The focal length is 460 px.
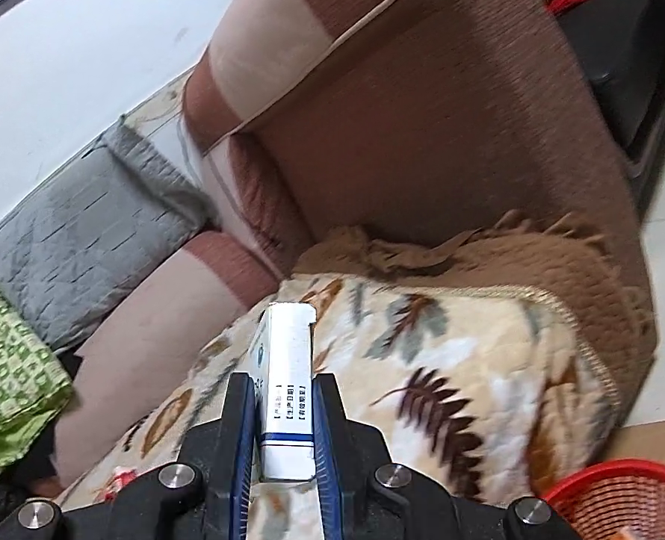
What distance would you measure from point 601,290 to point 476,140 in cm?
24.1

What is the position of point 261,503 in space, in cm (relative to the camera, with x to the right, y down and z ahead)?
(-7.2, 25.7, 45.5)

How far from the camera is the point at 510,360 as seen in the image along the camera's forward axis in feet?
1.407

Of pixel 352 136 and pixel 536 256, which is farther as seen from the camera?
pixel 352 136

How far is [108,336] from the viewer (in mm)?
984

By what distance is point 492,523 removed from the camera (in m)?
0.073

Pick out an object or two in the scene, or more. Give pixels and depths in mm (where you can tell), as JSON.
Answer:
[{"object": "red mesh basket", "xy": [636, 506]}, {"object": "blanket", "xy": [471, 379], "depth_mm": 431}, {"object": "brown sofa", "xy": [434, 66], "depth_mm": 522}]

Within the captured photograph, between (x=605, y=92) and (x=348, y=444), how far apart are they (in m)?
1.033

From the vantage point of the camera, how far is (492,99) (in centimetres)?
49.1

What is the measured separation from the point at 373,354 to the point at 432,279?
0.136 meters

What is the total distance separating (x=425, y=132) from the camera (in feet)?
2.007

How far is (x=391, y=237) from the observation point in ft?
2.771

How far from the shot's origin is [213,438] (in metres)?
0.093

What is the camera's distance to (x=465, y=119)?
1.776 feet

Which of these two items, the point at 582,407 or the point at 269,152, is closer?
the point at 582,407

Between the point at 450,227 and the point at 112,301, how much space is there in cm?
81.0

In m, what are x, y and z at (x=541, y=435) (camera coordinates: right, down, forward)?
(0.217, 0.167, 0.414)

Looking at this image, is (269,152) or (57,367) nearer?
(57,367)
